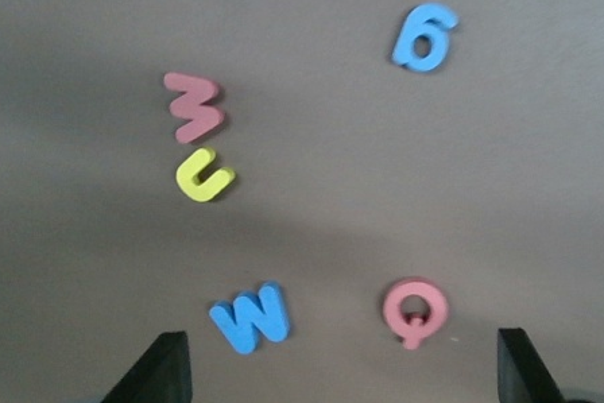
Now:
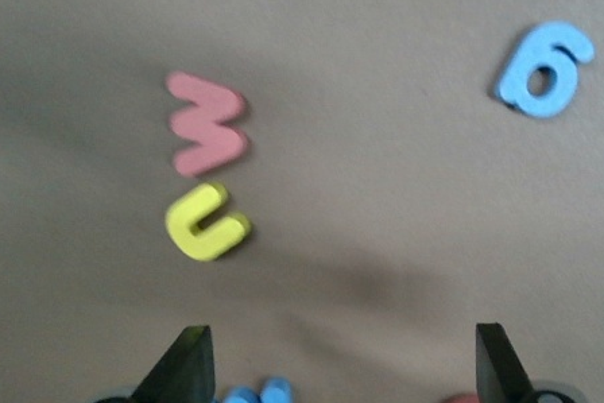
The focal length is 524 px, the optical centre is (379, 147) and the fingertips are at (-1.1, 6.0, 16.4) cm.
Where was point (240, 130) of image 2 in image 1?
[219, 107]
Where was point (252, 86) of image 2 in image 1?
[222, 76]
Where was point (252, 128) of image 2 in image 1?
[227, 105]
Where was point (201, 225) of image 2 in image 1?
[201, 178]
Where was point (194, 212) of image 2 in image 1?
[195, 169]
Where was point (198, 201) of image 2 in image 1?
[197, 161]
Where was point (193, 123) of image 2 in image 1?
[185, 107]
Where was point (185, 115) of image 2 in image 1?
[179, 102]
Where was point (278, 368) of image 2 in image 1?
[270, 274]
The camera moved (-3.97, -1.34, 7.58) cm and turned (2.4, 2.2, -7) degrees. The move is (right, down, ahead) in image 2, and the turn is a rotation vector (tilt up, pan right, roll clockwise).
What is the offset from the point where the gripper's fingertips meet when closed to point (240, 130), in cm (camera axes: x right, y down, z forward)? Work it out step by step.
In image 1: (219, 107)
Lens distortion: small
With the camera's turn undone = (219, 107) rotated by (-2.4, -2.2, 7) degrees = (202, 108)
Disparity in x = 202 - 240 = -38 px
Pixels from centre = 202 - 379 = -177 px
Depth = (focal length * move right - pixels from centre * move ahead) / disparity = (524 * (-3.97) - (-177) * 7.58) / (-38) = (-2080.28 - (-1341.66)) / (-38) = -738.62 / (-38) = 19.4 cm
Right of the camera = (x - centre x) * depth / focal length = (240 - 379) * 19.4 / 524 = -5.1 cm
Down from the camera = (y - centre y) * depth / focal length = (130 - 147) * 19.4 / 524 = -0.6 cm
From the fingertips = (right, down, depth) - fingertips = (-5.1, -0.6, 19.4) - (-1.1, 6.0, 16.4) = (-4.0, -6.6, 3.0) cm
Would the fingertips close on that exact spot? no
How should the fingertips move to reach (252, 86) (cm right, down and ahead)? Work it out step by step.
In image 1: (222, 76)
Lens distortion: small
With the camera's turn undone = (222, 76) rotated by (-2.4, -2.2, 7) degrees = (209, 78)
Disparity in x = 209 - 252 = -43 px
Pixels from centre = 209 - 379 = -170 px
Depth = (focal length * move right - pixels from centre * move ahead) / disparity = (524 * (-3.97) - (-170) * 7.58) / (-43) = (-2080.28 - (-1288.6)) / (-43) = -791.68 / (-43) = 18.4 cm
Right of the camera = (x - centre x) * depth / focal length = (252 - 379) * 18.4 / 524 = -4.5 cm
Down from the camera = (y - centre y) * depth / focal length = (86 - 147) * 18.4 / 524 = -2.1 cm
From the fingertips = (right, down, depth) - fingertips = (-4.5, -2.1, 18.4) - (-1.1, 6.0, 16.4) = (-3.4, -8.1, 2.0) cm
Would the fingertips close on that exact spot? no
